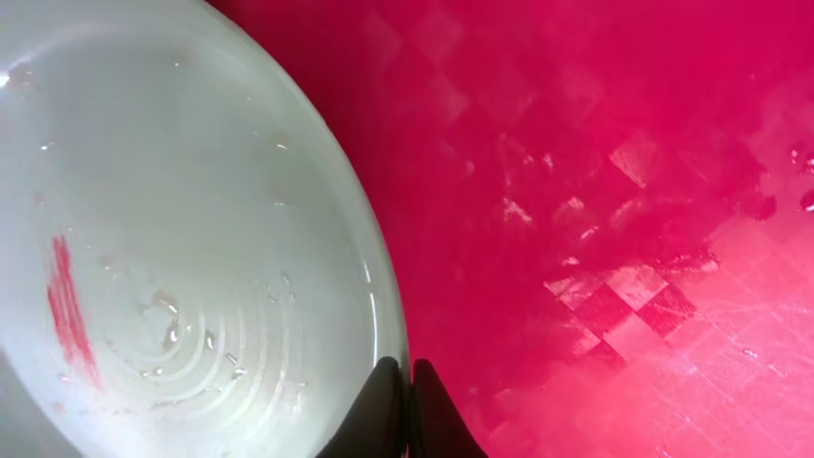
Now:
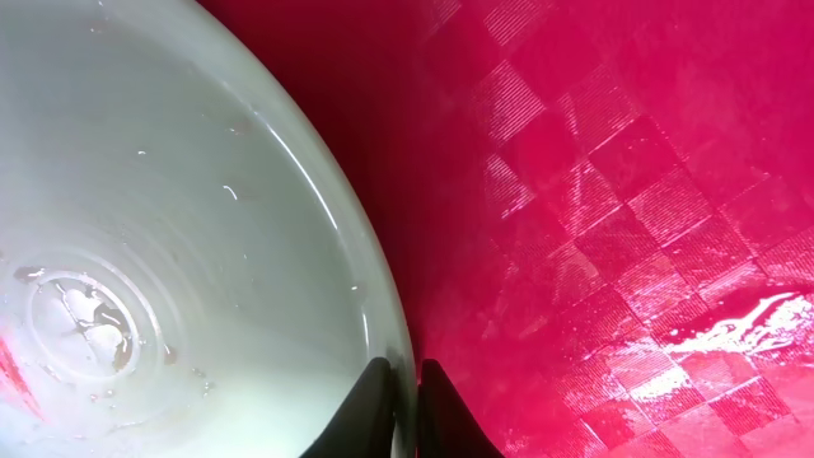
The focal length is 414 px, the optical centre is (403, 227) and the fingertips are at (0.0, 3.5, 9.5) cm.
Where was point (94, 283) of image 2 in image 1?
[156, 273]
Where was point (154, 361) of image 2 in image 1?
[195, 345]
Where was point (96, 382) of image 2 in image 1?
[147, 360]
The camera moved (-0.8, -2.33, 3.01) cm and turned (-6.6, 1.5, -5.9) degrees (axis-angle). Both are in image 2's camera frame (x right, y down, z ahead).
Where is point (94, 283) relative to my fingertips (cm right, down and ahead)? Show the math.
Same point in image 1: (156, 273)
Lens distortion: small
With the camera's turn undone = (156, 273) rotated by (6.6, -1.5, 5.9) degrees = (141, 199)
Shift in y = 199 - 283 = -84 px
Pixels from centre = 199 - 227 = -28 px
Depth = (focal length * move down - pixels from centre * move ahead) / shift = (414 * (-2.33) - (-28) * 3.01) / (-84) = (-964.62 - (-84.28)) / (-84) = -880.34 / (-84) = 10.5 cm
Right of the camera = (x - centre x) * depth / focal length = (94 - 403) * 10.5 / 414 = -7.8 cm
Down from the camera = (y - centre y) * depth / focal length = (283 - 227) * 10.5 / 414 = 1.4 cm
Offset = (right, down, depth) - fingertips = (-7.8, 1.4, 10.5) - (0.0, 3.5, 9.5) = (-7.8, -2.1, 1.0) cm
Is that point where the fingertips would close? no
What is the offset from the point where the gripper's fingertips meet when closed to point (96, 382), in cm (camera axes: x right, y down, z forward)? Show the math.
Same point in image 1: (147, 360)
Lens distortion: small
With the camera's turn undone = (147, 360) rotated by (6.6, -1.5, 5.9) degrees = (129, 284)
Shift in y = 284 - 382 = -98 px
Pixels from centre = 284 - 227 = 57 px
Depth = (focal length * move down - pixels from centre * move ahead) / shift = (414 * (-2.33) - 57 * 3.01) / (-98) = (-964.62 - 171.57) / (-98) = -1136.19 / (-98) = 11.6 cm
Right of the camera = (x - centre x) * depth / focal length = (96 - 403) * 11.6 / 414 = -8.6 cm
Down from the camera = (y - centre y) * depth / focal length = (382 - 227) * 11.6 / 414 = 4.3 cm
Offset = (right, down, depth) - fingertips = (-8.6, 4.3, 11.6) - (0.0, 3.5, 9.5) = (-8.6, 0.8, 2.1) cm
Is that point where the fingertips would close? no
